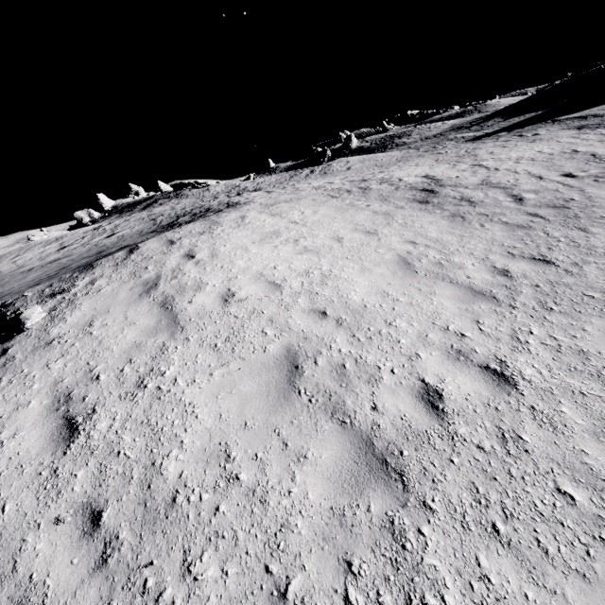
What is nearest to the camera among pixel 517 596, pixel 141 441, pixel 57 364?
pixel 517 596

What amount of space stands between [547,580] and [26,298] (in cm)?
984

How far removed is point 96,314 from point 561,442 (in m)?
7.79

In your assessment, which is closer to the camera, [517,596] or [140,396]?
[517,596]

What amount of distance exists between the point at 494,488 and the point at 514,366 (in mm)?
1888

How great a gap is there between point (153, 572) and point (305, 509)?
149cm

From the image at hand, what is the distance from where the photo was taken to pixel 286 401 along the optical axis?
415 cm

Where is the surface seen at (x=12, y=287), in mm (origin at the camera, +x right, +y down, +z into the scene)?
(-9473, -479, 9891)

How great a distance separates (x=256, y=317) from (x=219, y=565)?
3645 millimetres

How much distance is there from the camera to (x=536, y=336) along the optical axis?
482cm

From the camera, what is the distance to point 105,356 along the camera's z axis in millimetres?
5168

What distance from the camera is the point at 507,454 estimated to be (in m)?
3.34

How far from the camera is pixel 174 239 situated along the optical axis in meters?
9.05

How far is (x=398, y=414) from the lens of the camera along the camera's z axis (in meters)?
3.85

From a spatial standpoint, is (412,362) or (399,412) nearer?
(399,412)

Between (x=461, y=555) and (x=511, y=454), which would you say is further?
(x=511, y=454)

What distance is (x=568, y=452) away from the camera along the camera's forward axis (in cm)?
330

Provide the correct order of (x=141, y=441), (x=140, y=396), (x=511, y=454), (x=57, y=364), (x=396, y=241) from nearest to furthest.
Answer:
(x=511, y=454), (x=141, y=441), (x=140, y=396), (x=57, y=364), (x=396, y=241)

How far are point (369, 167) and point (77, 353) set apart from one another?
1057 inches

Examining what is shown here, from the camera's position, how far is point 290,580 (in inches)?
104

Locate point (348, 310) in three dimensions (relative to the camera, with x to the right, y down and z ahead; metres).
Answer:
(0.86, 0.15, 5.67)

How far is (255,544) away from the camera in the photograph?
288 centimetres

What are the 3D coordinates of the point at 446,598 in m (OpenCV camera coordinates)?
(1.18, 2.42, 2.47)
